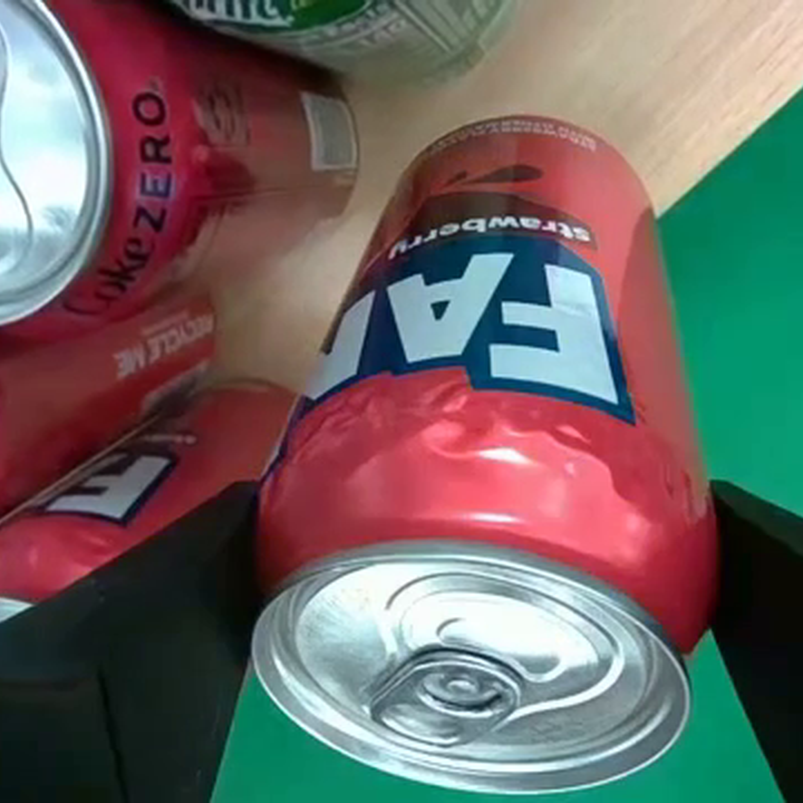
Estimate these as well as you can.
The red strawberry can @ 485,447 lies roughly 29 mm from the fingertips.
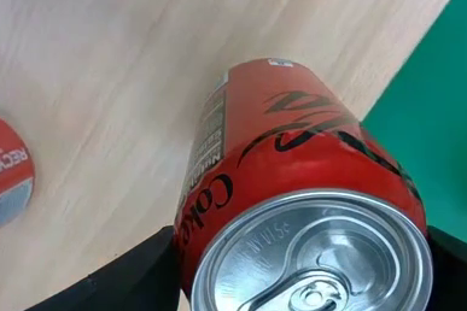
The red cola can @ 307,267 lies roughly 19 mm from the fingertips.
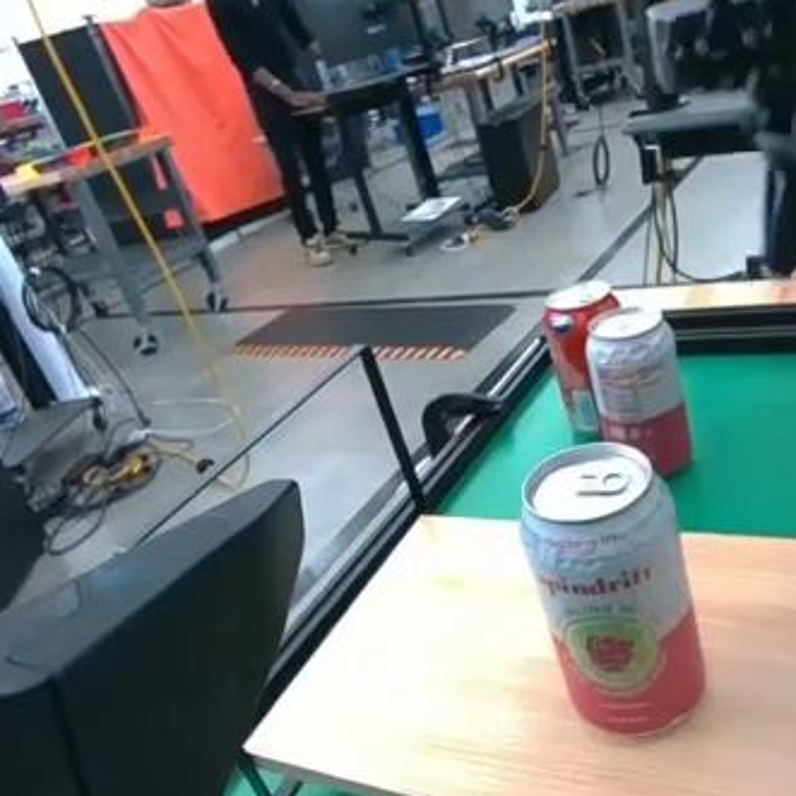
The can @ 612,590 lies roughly 217 mm from the fingertips.
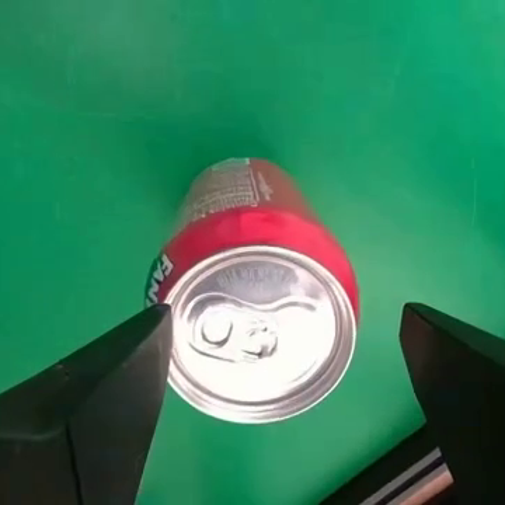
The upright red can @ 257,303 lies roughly 17 mm from the fingertips.
